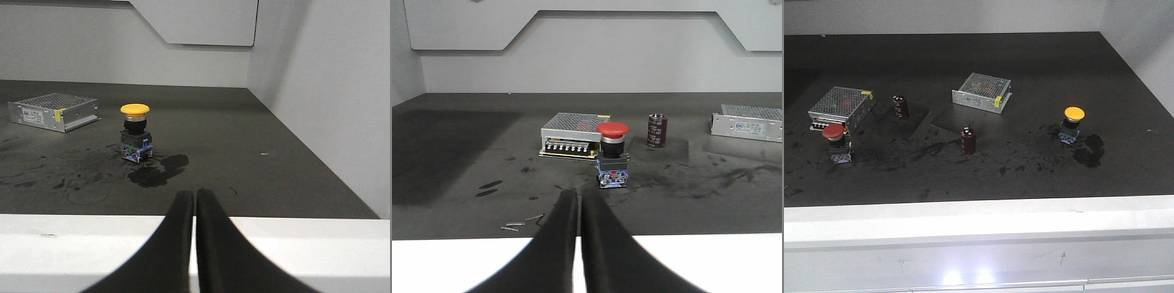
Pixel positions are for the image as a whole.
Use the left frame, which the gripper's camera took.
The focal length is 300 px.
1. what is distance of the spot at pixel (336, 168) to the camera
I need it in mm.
About 411 mm.
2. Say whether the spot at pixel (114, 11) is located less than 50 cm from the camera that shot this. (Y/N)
N.
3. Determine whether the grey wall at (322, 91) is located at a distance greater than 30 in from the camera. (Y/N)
N.
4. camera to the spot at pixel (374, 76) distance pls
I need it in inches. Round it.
About 14 in.
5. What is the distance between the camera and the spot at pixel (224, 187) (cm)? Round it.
About 37 cm.
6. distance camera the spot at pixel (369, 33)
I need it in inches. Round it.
About 14 in.
